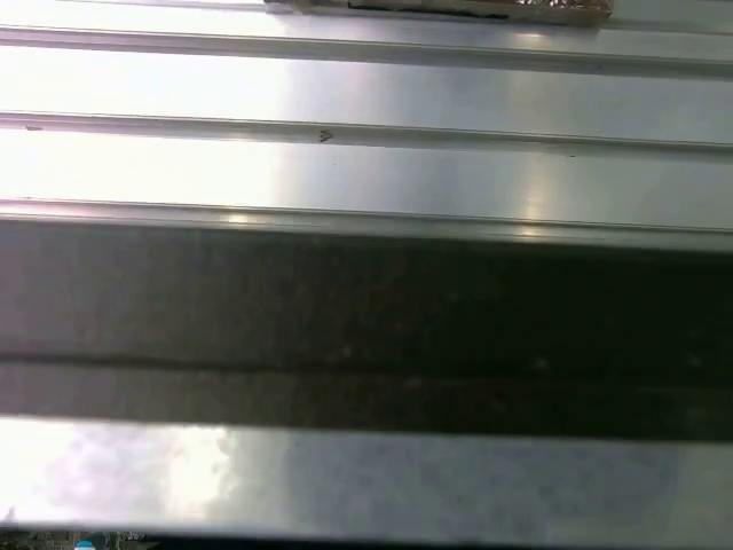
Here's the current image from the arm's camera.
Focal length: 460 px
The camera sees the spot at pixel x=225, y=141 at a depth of 0.209 m.
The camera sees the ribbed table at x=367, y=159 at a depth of 0.209 m.
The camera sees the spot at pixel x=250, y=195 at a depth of 0.206 m.
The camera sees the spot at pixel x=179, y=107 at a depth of 0.208 m.
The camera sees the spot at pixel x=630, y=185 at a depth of 0.208 m.
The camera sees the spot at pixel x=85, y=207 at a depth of 0.204 m.
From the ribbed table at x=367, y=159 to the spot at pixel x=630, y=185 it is 0.122 m.
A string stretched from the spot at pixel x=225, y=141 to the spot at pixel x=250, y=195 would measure 0.029 m.
